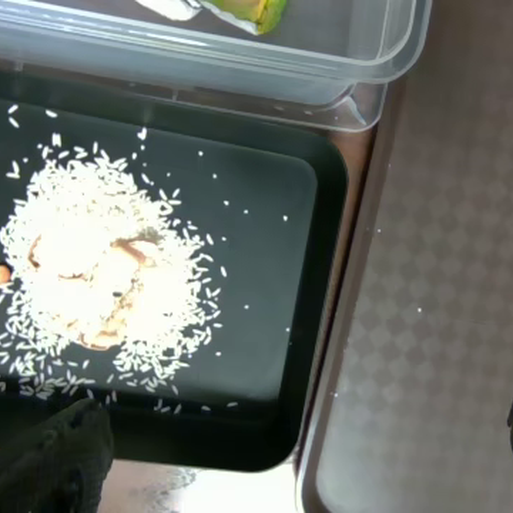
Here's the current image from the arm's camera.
- Euclidean distance, fingertips → the black tray at x=277, y=163, in centimeters?
- 20.1 centimetres
